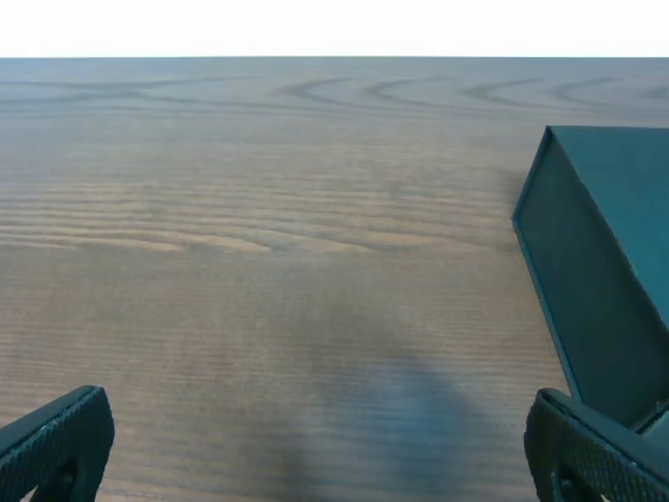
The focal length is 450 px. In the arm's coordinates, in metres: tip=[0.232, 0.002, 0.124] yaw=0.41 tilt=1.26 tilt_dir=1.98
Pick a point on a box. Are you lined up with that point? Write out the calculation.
Box: at (636, 215)
Spot straight below the gripper: below the image
Gap right in the image ≈ 0.159 m
Gap up in the image ≈ 0.127 m
Image right, in the arm's axes = (cos(yaw), sin(yaw)) = (cos(0.41), sin(0.41)) = (0.917, 0.399)
Image up, in the arm's axes = (-sin(yaw), cos(yaw)) = (-0.399, 0.917)
Move = gap right · image right + gap up · image up = 0.159 · (0.917, 0.399) + 0.127 · (-0.399, 0.917) = (0.095, 0.180) m
Goal = tip + move = (0.232, 0.002) + (0.095, 0.180) = (0.327, 0.182) m
Length of the move = √(0.095² + 0.180²) = 0.204 m
Lined up (within 0.02 m)? 0.204 ≥ 0.02, so no
